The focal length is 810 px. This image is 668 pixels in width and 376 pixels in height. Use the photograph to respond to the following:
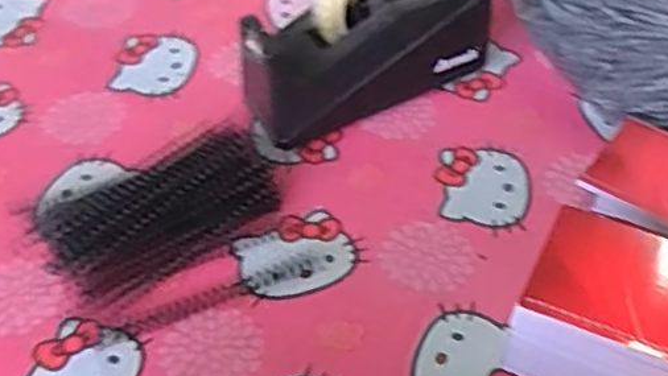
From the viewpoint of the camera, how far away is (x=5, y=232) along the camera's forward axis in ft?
2.097

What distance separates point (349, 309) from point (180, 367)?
0.382 feet

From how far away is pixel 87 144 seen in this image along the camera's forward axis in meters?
0.693

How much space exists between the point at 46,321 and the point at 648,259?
0.397 m

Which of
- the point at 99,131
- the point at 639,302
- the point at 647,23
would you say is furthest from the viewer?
the point at 99,131

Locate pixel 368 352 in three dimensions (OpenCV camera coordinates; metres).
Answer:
(0.024, 0.109, 0.537)

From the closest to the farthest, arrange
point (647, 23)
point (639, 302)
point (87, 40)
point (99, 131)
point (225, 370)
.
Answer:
point (639, 302) → point (225, 370) → point (647, 23) → point (99, 131) → point (87, 40)

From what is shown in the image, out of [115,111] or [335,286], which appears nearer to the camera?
[335,286]

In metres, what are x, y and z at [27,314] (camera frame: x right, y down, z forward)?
(-0.207, 0.087, 0.581)

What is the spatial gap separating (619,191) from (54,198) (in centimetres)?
42.8

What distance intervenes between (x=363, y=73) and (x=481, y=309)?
0.708ft

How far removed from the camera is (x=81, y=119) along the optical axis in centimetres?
71.3

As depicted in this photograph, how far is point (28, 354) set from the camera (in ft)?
1.839

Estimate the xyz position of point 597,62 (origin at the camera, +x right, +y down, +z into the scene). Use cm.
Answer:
(20.7, -9.9, 62.5)

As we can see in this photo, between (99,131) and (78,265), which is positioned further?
(99,131)

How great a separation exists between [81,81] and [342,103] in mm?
242

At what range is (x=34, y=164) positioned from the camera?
0.683 metres

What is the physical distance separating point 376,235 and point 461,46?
0.189 metres

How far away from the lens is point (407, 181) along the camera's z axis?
25.06 inches

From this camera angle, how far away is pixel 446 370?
20.58 inches

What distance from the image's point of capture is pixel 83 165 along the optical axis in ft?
2.221

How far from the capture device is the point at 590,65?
62.9 cm

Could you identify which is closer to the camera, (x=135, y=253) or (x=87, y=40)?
(x=135, y=253)
